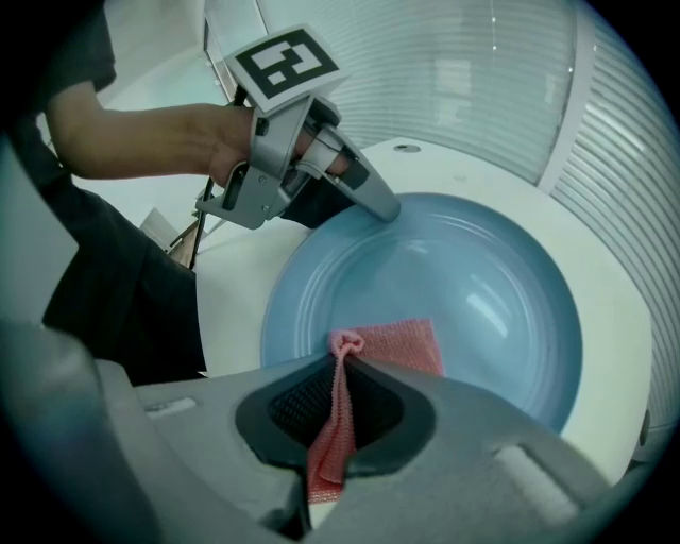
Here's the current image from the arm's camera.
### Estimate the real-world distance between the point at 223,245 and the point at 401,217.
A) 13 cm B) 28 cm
B) 28 cm

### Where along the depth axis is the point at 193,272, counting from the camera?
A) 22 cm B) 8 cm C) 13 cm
A) 22 cm

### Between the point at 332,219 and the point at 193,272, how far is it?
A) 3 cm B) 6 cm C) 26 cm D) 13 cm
C) 26 cm

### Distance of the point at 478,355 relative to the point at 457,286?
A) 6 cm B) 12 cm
A) 6 cm

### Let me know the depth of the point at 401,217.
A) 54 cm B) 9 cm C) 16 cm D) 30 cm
C) 16 cm

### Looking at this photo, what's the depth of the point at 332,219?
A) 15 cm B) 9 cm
A) 15 cm

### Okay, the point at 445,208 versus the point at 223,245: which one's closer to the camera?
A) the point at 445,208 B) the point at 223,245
A) the point at 445,208

